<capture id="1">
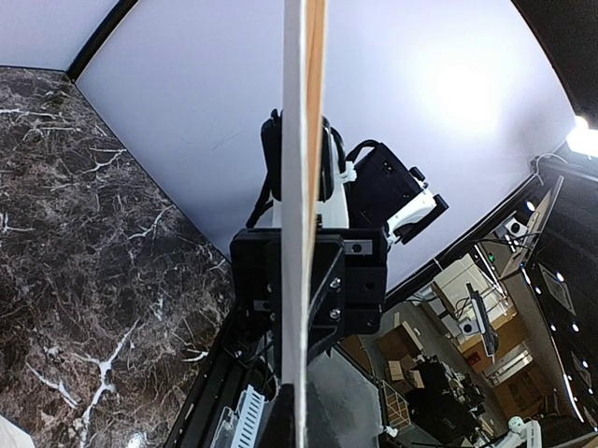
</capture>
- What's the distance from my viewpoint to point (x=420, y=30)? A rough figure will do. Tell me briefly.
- Point (x=420, y=30) sits about 58 cm away.
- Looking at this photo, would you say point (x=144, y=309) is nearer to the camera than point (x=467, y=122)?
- yes
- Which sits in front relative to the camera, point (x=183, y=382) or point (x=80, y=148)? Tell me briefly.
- Point (x=183, y=382) is closer to the camera.
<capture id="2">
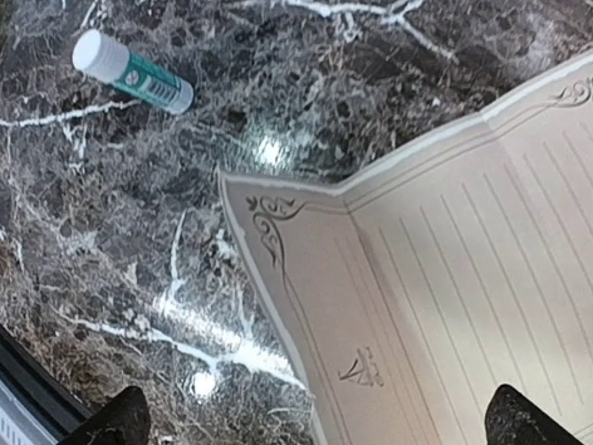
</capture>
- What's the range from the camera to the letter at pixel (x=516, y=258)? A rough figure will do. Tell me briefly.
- Close to 19 cm.
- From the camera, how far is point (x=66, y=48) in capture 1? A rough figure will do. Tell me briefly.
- It's about 58 cm away.
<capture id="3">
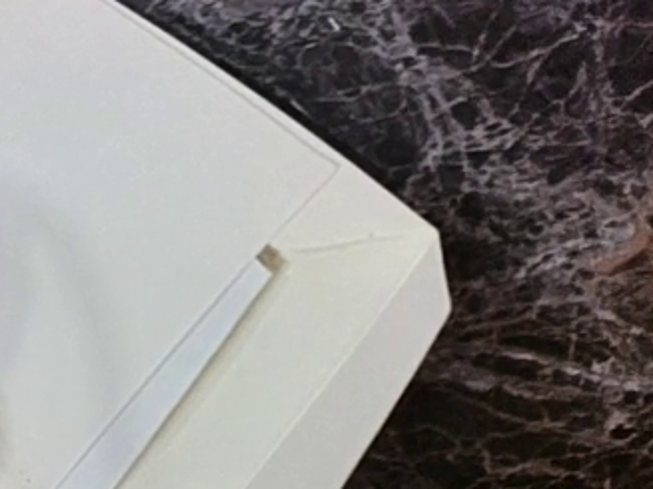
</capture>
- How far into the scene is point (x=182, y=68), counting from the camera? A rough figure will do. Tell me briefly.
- 10 cm, roughly.
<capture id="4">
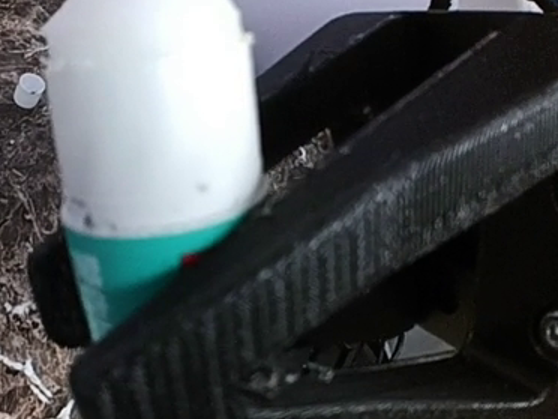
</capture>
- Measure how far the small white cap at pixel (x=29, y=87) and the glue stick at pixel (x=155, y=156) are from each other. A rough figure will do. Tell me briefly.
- Roughly 44 cm.
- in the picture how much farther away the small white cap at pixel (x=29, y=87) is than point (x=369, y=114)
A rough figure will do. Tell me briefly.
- Looks like 31 cm.
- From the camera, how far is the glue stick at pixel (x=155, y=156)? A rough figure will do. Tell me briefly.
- Depth: 5 cm.
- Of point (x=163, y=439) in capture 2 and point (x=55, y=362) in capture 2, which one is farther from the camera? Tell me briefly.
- Point (x=55, y=362) in capture 2 sits farther back.
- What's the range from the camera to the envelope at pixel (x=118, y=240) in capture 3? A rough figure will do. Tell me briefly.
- The envelope at pixel (x=118, y=240) in capture 3 sits about 10 cm away.
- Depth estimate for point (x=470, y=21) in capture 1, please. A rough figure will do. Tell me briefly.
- The depth is 55 cm.
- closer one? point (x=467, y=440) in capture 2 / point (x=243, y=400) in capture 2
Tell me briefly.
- It's point (x=467, y=440) in capture 2.
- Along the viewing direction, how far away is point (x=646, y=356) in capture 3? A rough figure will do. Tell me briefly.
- 8 cm, roughly.
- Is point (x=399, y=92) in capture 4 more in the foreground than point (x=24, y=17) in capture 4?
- yes
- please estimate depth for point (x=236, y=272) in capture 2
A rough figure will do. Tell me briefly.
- Somewhere near 25 cm.
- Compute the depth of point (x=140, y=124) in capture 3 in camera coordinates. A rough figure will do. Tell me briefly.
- It's roughly 10 cm from the lens.
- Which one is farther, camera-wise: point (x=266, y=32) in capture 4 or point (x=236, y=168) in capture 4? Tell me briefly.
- Point (x=266, y=32) in capture 4 is deeper.
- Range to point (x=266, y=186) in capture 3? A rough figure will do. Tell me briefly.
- The camera is 10 cm from point (x=266, y=186) in capture 3.
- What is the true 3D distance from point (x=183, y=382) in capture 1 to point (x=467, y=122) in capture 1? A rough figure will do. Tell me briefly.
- The distance is about 75 cm.
